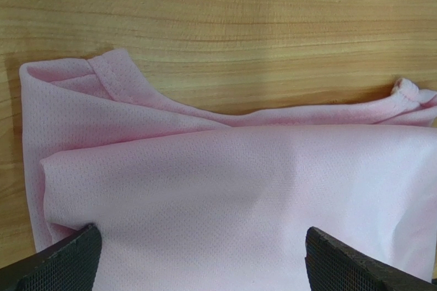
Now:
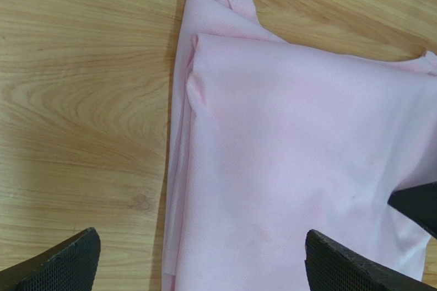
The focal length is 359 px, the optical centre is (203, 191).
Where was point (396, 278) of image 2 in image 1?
on the gripper
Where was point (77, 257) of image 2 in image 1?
on the gripper
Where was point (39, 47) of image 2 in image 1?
out of view
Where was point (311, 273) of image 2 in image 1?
on the gripper
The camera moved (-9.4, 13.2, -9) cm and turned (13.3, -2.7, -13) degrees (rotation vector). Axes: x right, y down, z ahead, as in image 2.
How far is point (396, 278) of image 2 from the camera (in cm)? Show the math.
Same point in image 1: it moves with the camera, so can't triangulate
Depth: about 9.4 cm
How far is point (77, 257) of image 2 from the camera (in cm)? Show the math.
Same point in image 1: it moves with the camera, so can't triangulate
Depth: about 12.2 cm
